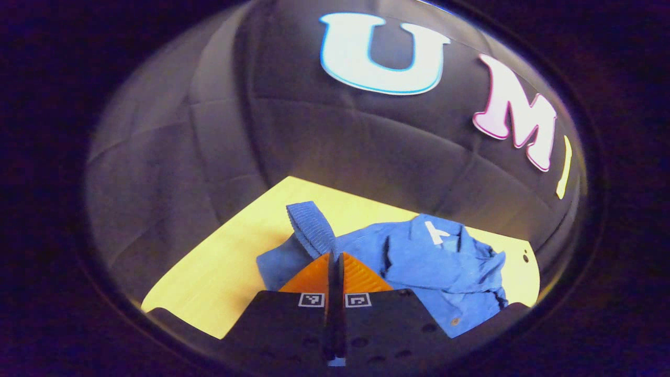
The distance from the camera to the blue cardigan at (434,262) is 275 mm.
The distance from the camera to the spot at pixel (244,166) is 562 mm.
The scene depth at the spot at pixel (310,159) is 472 mm.
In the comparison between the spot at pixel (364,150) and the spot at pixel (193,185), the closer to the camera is the spot at pixel (364,150).
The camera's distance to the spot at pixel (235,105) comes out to 402 mm.
